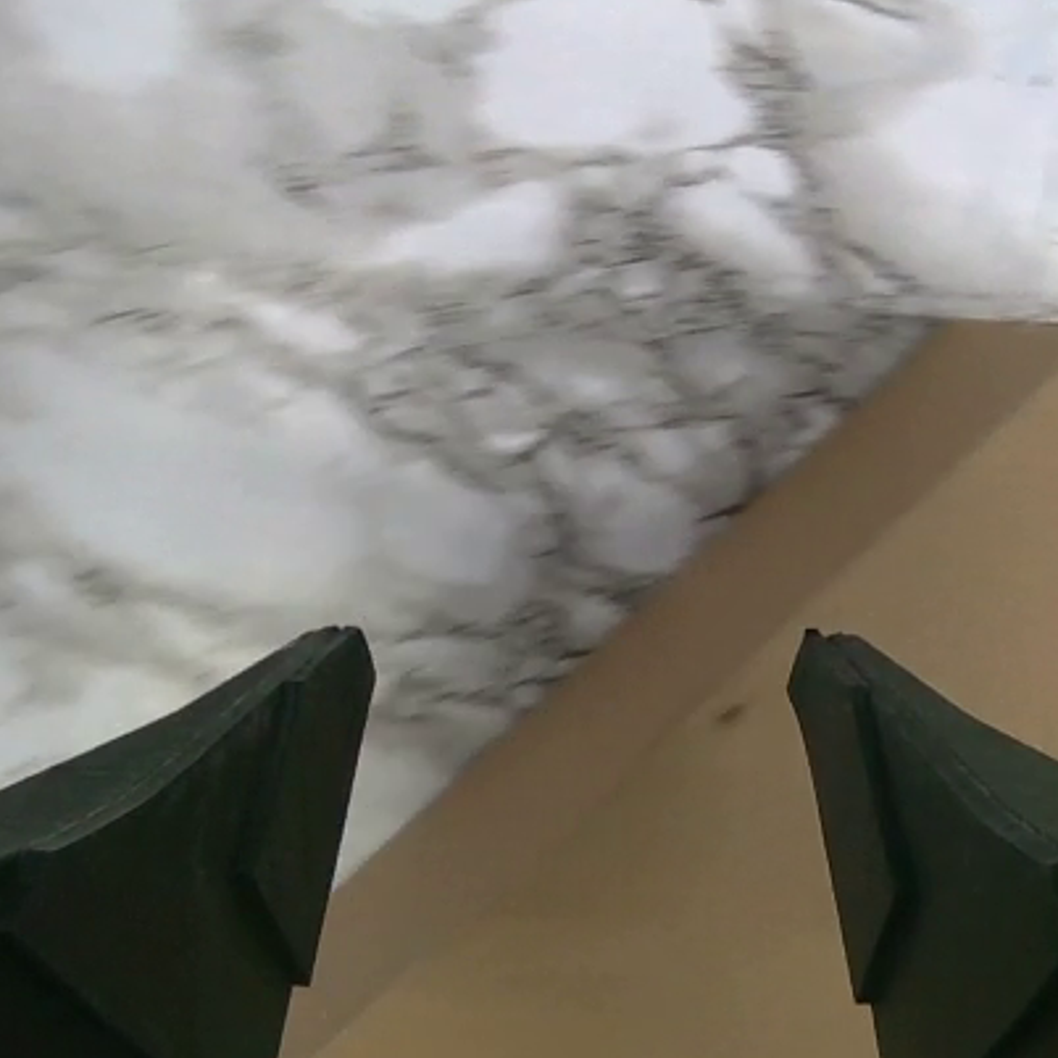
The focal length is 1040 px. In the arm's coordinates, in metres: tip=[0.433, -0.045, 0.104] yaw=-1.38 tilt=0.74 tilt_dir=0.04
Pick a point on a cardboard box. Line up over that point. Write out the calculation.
Cardboard box: pixel (588, 954)
Where the gripper would land: (549, 557)
Gap right in the picture ≈ 0.003 m
Gap up in the picture ≈ -0.062 m
Picture right, in the arm's axes = (cos(yaw), sin(yaw)) = (cos(-1.38), sin(-1.38)) = (0.190, -0.982)
Picture up, in the arm's axes = (-sin(yaw), cos(yaw)) = (0.982, 0.190)
Move = gap right × picture right + gap up × picture up = 0.003 × (0.190, -0.982) + (-0.062) × (0.982, 0.190) = (-0.060, -0.015) m
Target = tip + move = (0.433, -0.045) + (-0.060, -0.015) = (0.373, -0.060) m
Length of the move = √((-0.060)² + (-0.015)²) = 0.062 m
Lined up to begin with (within 0.02 m)? 0.062 ≥ 0.02, so no
